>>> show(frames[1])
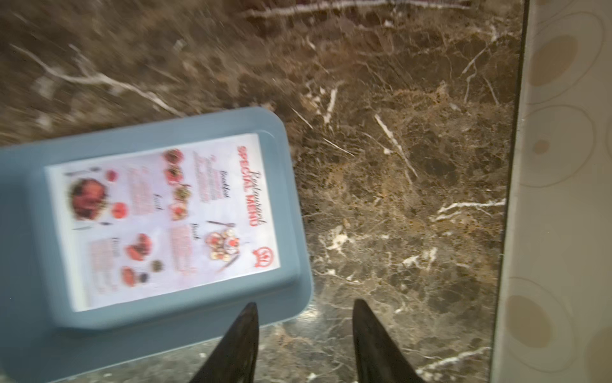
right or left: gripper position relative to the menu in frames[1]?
Right.

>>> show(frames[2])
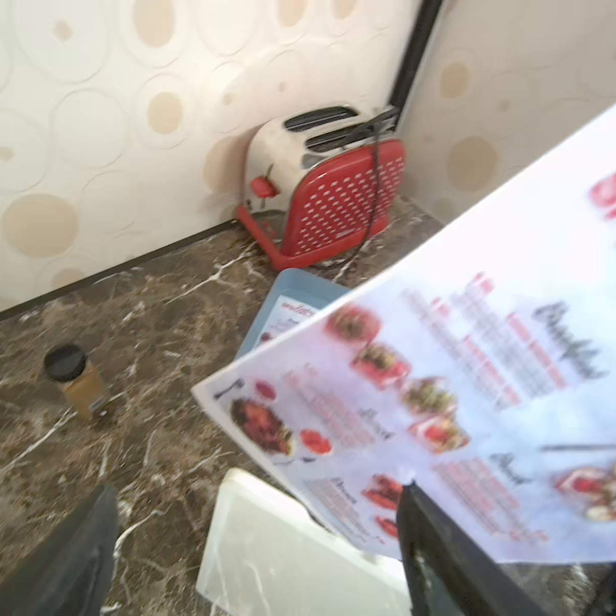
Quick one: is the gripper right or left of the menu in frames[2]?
Left.

